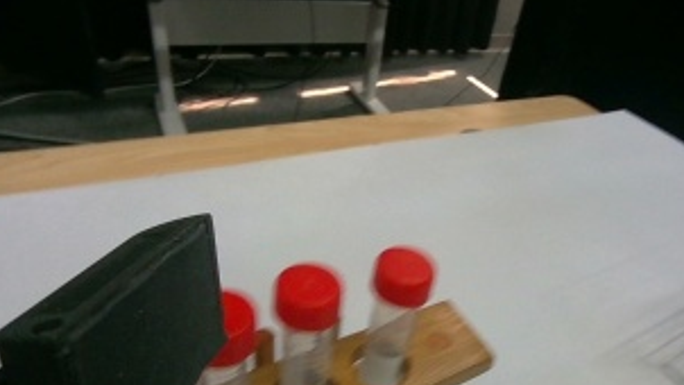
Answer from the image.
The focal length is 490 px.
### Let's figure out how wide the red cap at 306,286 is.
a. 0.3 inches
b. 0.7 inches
b

